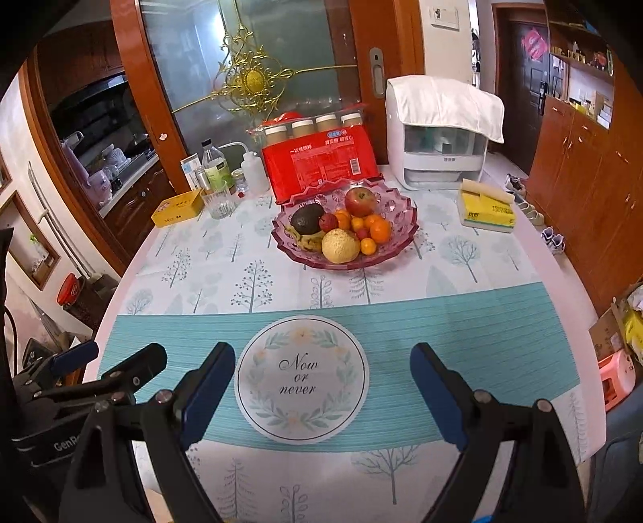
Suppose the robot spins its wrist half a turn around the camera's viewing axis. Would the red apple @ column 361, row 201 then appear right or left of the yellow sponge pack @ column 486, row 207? right
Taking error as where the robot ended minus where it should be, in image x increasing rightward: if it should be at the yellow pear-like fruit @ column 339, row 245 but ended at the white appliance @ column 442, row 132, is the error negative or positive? positive
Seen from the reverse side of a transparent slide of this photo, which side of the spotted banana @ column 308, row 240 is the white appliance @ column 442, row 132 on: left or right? left
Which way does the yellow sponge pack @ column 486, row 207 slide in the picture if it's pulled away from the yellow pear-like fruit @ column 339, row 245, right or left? right
